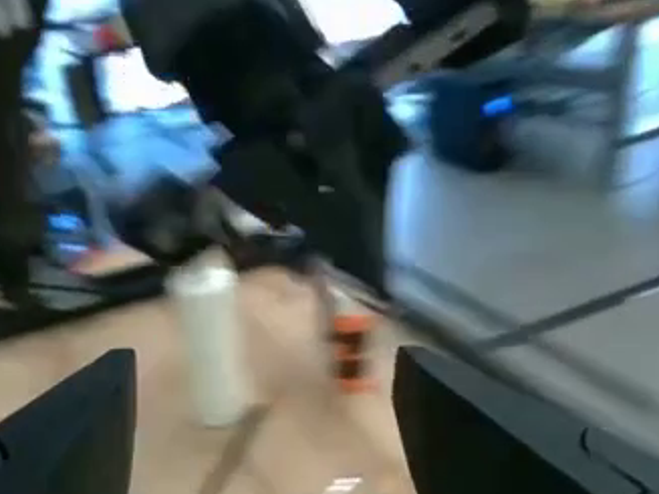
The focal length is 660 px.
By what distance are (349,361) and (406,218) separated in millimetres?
2705

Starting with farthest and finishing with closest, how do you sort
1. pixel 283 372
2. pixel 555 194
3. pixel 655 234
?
1. pixel 555 194
2. pixel 655 234
3. pixel 283 372

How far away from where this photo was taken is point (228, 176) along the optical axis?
0.258m

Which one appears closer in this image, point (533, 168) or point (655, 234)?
point (655, 234)

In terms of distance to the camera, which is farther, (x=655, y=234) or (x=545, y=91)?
(x=545, y=91)

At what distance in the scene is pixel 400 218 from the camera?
3283mm

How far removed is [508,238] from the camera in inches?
117.71

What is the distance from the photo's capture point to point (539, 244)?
114.52 inches

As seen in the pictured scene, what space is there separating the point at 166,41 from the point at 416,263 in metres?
2.620

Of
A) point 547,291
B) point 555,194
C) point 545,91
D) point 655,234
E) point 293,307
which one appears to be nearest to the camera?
point 293,307

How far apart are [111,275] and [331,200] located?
24.66 inches

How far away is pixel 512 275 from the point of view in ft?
8.750

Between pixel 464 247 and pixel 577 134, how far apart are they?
1.418 meters

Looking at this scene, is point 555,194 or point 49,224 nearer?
point 49,224

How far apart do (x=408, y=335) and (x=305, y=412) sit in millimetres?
160

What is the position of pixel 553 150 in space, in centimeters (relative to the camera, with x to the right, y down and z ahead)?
(125.8, -55.1, 404.5)

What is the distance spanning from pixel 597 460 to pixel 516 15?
219mm

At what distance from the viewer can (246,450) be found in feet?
1.767

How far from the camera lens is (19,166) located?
62.1 centimetres

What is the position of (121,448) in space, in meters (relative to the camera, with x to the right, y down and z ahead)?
(-0.029, 0.028, 0.088)

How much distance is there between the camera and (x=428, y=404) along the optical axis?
9.7cm

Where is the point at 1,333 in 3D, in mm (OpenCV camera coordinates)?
(-380, 100, 707)

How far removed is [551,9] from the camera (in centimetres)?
332.0
